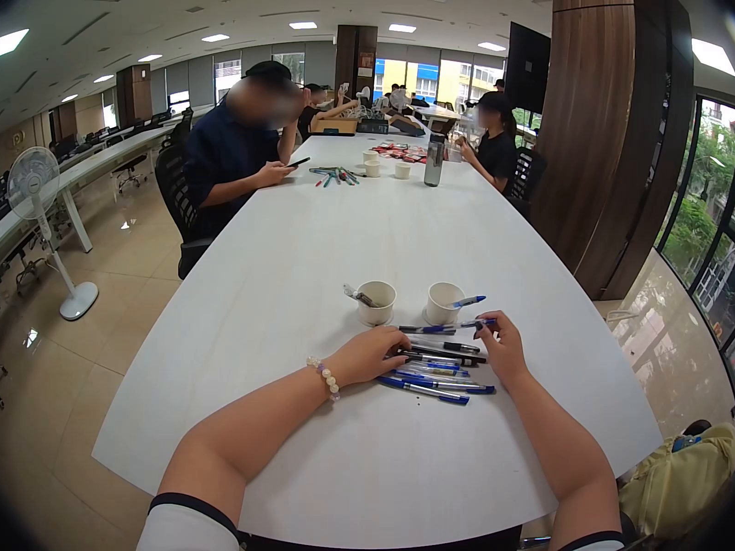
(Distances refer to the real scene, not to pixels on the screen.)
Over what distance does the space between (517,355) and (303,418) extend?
32.1 cm

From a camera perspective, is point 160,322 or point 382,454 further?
point 160,322

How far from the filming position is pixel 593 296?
1.475 metres

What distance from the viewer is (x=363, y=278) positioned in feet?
1.960

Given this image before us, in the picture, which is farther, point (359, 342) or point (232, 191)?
point (232, 191)

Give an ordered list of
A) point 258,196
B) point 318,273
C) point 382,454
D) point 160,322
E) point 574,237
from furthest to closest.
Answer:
point 574,237 > point 258,196 > point 318,273 > point 160,322 > point 382,454

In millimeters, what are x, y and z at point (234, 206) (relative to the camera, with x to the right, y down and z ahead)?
(-609, -308, 1165)

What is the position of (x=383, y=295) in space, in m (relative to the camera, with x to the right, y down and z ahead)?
(0.029, 0.037, 0.512)

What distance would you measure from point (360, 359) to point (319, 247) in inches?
14.23

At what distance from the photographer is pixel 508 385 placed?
1.196 feet

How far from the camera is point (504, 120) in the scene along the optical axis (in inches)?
48.21

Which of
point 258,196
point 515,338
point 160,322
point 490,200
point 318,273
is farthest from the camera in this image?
point 490,200

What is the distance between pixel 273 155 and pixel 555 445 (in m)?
1.309

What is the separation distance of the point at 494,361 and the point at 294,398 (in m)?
0.290

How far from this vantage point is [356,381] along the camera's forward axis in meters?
0.379

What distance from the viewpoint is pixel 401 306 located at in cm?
54.2

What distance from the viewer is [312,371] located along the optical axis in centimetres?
35.1

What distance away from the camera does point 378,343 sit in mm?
394

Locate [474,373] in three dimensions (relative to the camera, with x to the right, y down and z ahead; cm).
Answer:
(17.1, 15.9, 41.4)

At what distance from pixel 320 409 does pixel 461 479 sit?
216 mm

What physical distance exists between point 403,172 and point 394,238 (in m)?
0.498

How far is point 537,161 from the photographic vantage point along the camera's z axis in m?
1.476

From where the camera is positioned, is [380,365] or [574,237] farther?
[574,237]
